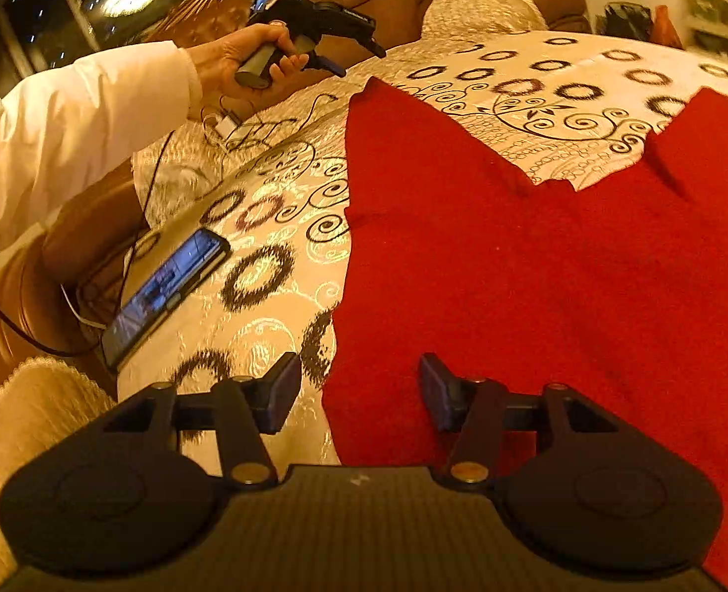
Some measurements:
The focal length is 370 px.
Which is closer to the camera if you compare the spot at pixel (592,300) and the spot at pixel (171,176)? Answer in JSON.
Answer:
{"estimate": "spot at pixel (592,300)"}
Which is closer to the camera if you compare the spot at pixel (94,301) and the spot at pixel (339,348)? Answer in JSON.
Answer:
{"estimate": "spot at pixel (339,348)"}
Which is closer to the camera if you compare the spot at pixel (366,199) and the spot at pixel (501,396)? Answer in JSON.
Answer:
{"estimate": "spot at pixel (501,396)"}
Let me know the depth of the spot at pixel (588,527). Give it in millimetres. Answer in JSON.
Answer:
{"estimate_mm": 41}
